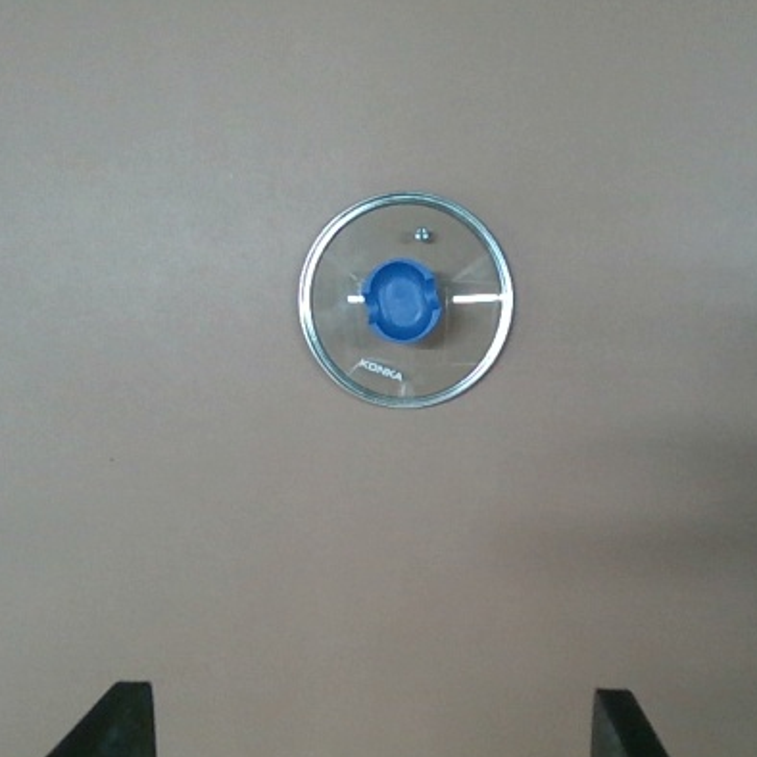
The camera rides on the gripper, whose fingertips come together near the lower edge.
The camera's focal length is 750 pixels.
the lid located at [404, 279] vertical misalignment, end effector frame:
15.4 centimeters up
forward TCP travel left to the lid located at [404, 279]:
40.1 centimeters
